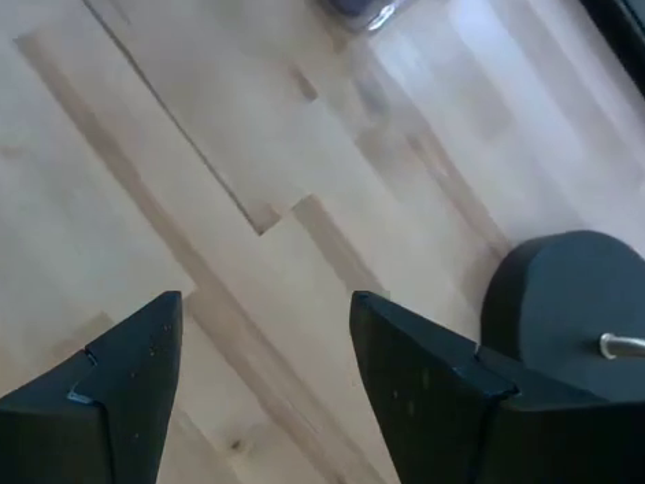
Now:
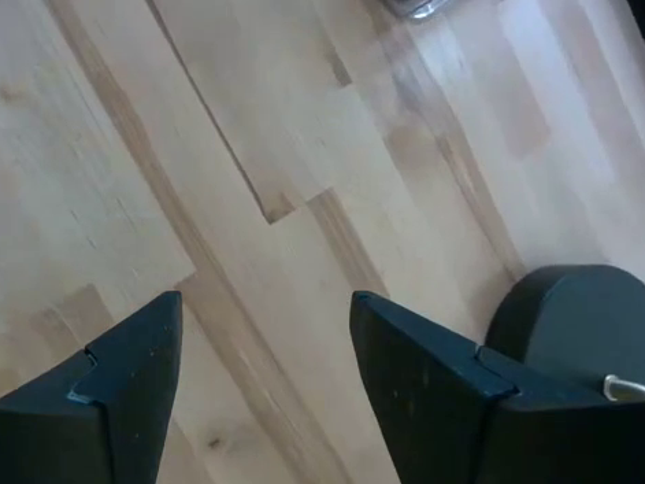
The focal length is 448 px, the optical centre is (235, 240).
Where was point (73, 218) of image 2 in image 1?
[79, 254]
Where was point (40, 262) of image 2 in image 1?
[54, 298]
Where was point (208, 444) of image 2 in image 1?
[231, 447]
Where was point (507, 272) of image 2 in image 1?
[492, 250]
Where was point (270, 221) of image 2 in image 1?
[260, 232]
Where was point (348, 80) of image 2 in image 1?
[315, 94]
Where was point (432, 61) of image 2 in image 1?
[390, 66]
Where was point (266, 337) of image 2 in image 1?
[271, 341]
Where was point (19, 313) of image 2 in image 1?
[41, 346]
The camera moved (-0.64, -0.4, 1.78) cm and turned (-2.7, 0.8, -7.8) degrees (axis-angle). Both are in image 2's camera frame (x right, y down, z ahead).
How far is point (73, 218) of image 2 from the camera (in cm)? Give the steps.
Match in image 1: (79, 254)
Lens distortion: small
With the camera's turn undone = (79, 254) rotated by (2.7, -0.8, 7.8) degrees = (73, 211)
Shift in y = 211 - 218 = -7 px, too small to triangulate
Depth ≈ 19.5 cm
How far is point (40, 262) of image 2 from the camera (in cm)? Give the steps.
Match in image 1: (54, 298)
Lens distortion: small
With the camera's turn undone = (54, 298) rotated by (2.7, -0.8, 7.8) degrees = (43, 251)
Shift in y = 251 - 262 = -11 px
Pixels from centre = 251 - 240 = 11 px
Depth = (focal length · move down - pixels from centre · move ahead) / shift = (448 · (-0.4) - 11 · 1.78) / (-11) = (-179.2 - 19.58) / (-11) = -198.78 / (-11) = 18.1 cm
